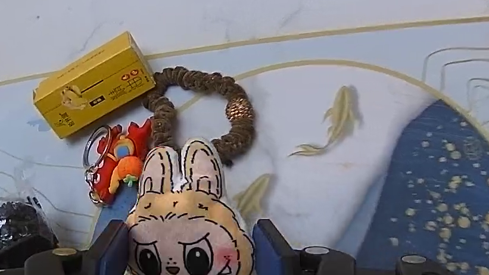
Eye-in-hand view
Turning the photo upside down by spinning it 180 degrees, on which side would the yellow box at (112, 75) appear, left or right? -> Right
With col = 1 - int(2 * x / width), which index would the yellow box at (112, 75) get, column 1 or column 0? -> Column 1
